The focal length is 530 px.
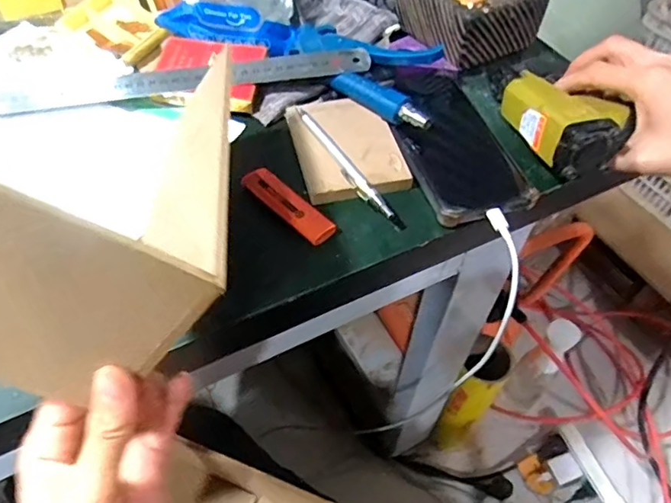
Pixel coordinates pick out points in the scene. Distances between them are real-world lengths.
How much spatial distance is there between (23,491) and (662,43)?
1199mm

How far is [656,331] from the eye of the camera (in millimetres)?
1158

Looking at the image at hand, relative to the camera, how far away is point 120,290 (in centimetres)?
19.6

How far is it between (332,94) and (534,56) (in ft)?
0.715

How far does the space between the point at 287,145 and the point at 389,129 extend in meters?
0.086

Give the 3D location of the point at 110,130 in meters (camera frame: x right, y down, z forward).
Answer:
(-0.192, -0.103, 0.452)

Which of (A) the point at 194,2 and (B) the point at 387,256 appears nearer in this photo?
(B) the point at 387,256

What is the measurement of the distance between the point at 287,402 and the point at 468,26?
2.675ft

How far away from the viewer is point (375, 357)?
3.154 feet

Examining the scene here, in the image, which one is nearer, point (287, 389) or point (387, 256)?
point (387, 256)

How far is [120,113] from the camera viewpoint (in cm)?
45.8

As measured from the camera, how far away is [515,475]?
1009 mm

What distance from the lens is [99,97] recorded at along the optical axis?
1.508 feet

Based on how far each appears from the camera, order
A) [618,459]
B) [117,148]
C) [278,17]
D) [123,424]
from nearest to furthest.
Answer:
[123,424] < [117,148] < [278,17] < [618,459]

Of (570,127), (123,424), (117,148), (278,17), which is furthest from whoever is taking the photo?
(278,17)

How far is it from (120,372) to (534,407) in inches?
41.40

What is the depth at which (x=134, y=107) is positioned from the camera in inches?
18.16

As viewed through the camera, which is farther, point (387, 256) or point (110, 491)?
point (387, 256)

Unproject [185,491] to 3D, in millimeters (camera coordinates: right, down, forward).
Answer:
(-139, 223, 492)

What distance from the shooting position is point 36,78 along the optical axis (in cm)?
46.5

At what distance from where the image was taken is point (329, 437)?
1.002 m

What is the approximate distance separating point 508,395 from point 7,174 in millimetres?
1011

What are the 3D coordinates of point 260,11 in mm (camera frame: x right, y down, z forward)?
(-69, -221, 490)
